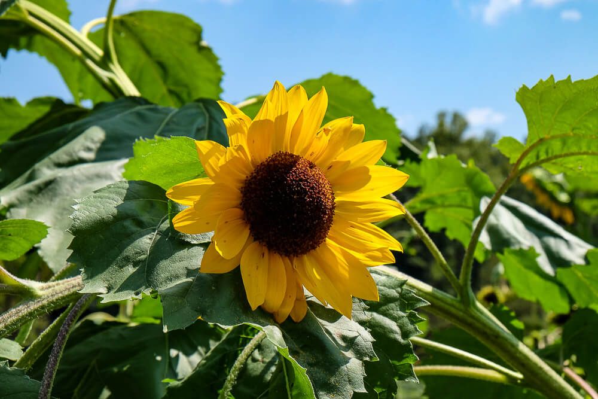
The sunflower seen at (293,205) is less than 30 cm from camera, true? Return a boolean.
False

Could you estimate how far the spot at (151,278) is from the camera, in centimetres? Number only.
45.1

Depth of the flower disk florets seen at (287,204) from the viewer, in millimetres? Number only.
495

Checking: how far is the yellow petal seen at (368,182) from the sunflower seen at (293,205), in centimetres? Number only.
4.7

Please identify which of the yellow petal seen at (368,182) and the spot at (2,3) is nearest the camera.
yellow petal seen at (368,182)

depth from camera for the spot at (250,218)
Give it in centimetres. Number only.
48.4

